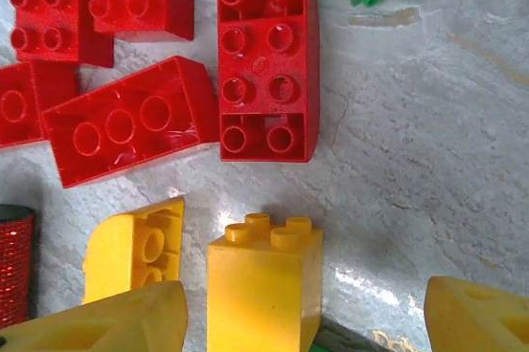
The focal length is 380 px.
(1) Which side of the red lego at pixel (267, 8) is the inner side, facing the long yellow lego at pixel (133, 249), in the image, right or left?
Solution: left
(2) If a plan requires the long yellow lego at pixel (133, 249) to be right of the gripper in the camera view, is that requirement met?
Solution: no
